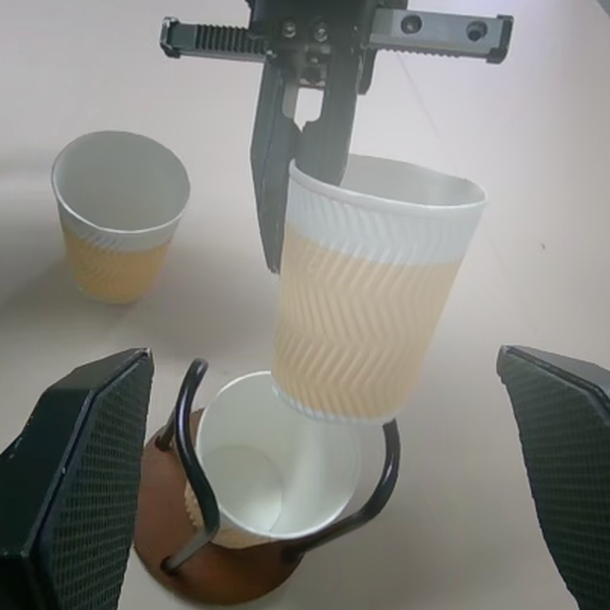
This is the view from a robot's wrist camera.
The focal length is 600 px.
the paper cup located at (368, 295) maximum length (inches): 4
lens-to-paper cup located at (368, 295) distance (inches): 8
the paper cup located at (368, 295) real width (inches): 2
